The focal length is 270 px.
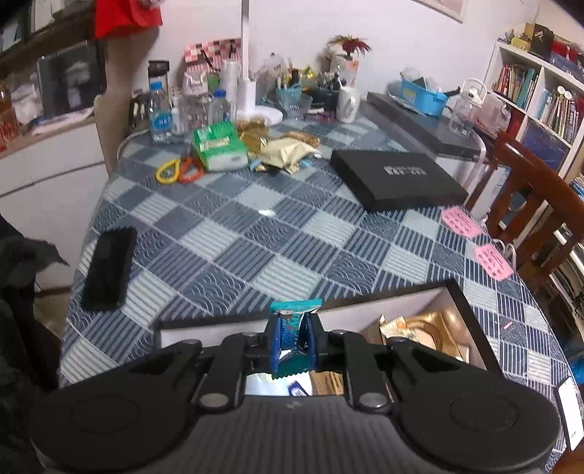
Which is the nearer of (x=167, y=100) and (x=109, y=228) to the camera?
(x=109, y=228)

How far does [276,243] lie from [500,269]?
1.659ft

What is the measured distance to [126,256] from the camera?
389mm

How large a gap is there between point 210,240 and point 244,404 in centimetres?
41.3

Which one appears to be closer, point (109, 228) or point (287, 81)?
point (109, 228)

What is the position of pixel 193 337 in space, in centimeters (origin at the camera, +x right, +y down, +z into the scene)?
(-9.0, 7.4, 22.9)

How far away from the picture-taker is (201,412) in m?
0.058

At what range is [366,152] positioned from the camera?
66.1cm

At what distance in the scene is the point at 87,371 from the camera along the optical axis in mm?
264

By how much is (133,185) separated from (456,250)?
73.2cm

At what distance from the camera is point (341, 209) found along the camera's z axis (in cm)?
54.6

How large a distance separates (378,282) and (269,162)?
35.3 centimetres

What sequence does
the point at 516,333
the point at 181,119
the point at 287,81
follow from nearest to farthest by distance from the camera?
the point at 516,333, the point at 181,119, the point at 287,81

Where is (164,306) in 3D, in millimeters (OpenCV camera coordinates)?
(-184, 72, 355)

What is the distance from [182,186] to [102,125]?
1.445 ft

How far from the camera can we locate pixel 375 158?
0.643m

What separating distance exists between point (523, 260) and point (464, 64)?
1.264 metres

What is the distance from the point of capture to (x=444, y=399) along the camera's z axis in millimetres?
56

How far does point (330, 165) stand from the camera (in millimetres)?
665

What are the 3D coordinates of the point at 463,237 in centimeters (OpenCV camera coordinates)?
(39.8, -4.2, 54.5)

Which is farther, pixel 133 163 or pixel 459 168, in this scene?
pixel 459 168

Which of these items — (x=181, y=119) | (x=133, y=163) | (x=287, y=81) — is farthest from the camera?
(x=287, y=81)

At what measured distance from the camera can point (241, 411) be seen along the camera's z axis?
0.058 meters
